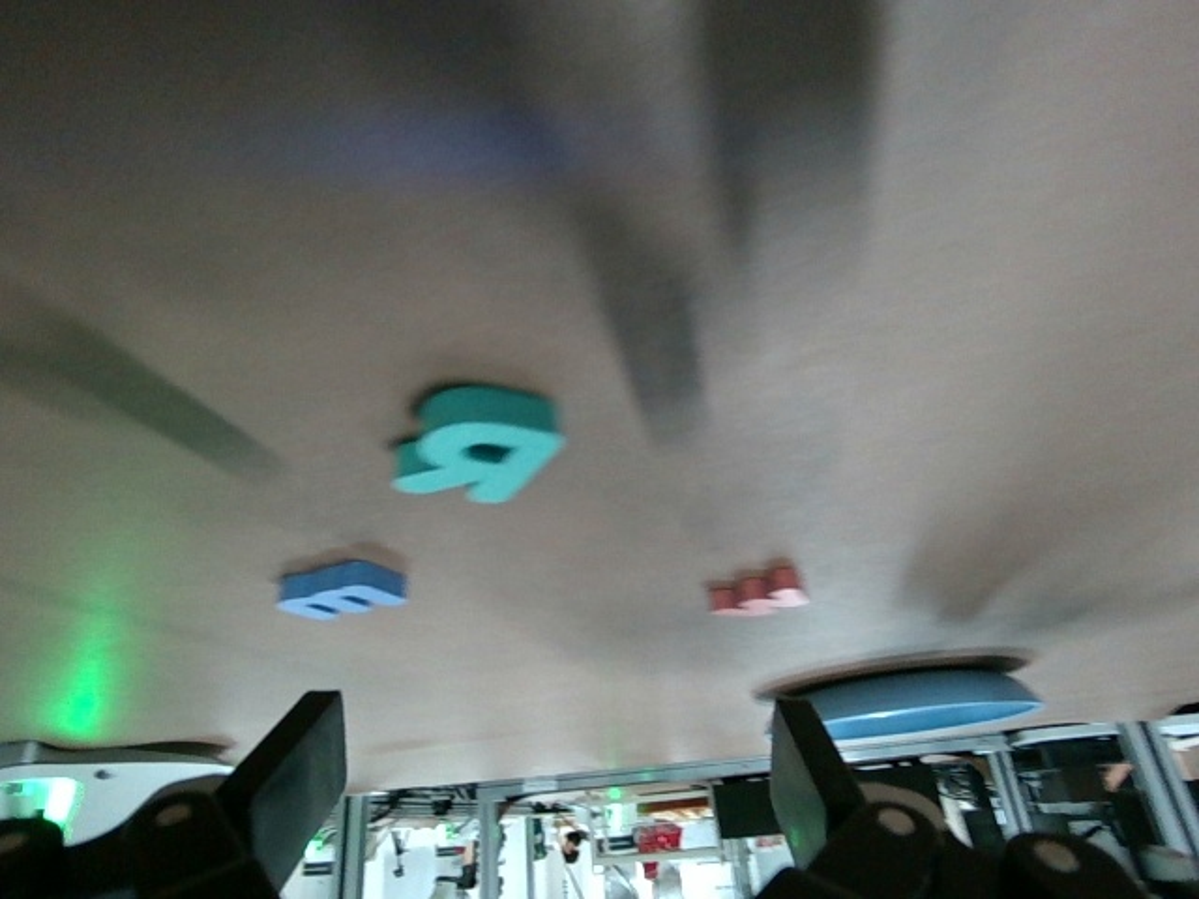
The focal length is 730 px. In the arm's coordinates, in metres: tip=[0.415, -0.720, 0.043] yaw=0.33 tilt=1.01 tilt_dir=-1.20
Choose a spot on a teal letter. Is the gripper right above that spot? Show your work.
Teal letter: pixel (478, 442)
Where the gripper would land: (547, 510)
Error right in the picture ≈ -0.009 m
Error up in the picture ≈ 0.053 m
Picture right, in the arm's axes = (cos(yaw), sin(yaw)) = (cos(0.33), sin(0.33)) = (0.946, 0.324)
Picture up, in the arm's axes = (-sin(yaw), cos(yaw)) = (-0.324, 0.946)
Move = error right × picture right + error up × picture up = -0.009 × (0.946, 0.324) + 0.053 × (-0.324, 0.946) = (-0.026, 0.047) m
New position = tip + move = (0.415, -0.720) + (-0.026, 0.047) = (0.389, -0.673) m
Length of the move = √((-0.026)² + 0.047²) = 0.054 m
Lined up (within 0.02 m)? 0.054 ≥ 0.02, so no
